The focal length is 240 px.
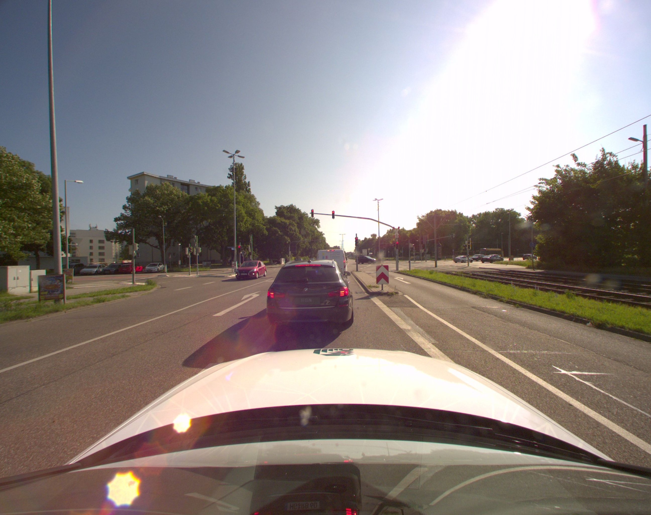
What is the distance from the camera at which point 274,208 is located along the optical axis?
6802 centimetres

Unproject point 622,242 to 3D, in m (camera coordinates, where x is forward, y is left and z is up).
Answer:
(19.82, -23.81, 1.12)

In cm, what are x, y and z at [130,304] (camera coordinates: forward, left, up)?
(922, 756, -182)

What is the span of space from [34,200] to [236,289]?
2179 centimetres

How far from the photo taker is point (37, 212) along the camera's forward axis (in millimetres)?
20876

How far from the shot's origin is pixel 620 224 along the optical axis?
838 inches

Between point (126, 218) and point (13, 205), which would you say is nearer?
point (13, 205)

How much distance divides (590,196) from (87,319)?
33.5m

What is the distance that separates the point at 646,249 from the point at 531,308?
68.2 ft

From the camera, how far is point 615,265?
20825 mm

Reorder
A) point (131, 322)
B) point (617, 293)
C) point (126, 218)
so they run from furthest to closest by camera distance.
point (126, 218), point (617, 293), point (131, 322)

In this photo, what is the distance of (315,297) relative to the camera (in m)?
4.69

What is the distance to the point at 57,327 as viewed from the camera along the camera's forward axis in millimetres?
6252

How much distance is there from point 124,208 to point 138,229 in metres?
6.59

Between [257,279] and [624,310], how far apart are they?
58.7 feet

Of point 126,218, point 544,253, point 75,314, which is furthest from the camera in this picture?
point 126,218

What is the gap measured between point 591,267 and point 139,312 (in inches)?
1304

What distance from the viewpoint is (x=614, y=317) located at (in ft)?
17.8

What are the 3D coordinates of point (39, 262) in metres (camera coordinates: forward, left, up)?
(47.05, 56.05, -1.14)

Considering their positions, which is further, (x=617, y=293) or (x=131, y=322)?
(x=617, y=293)

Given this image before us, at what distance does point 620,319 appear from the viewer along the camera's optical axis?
5188 mm

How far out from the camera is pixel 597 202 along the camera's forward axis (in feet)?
65.4

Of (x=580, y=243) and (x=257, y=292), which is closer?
(x=257, y=292)
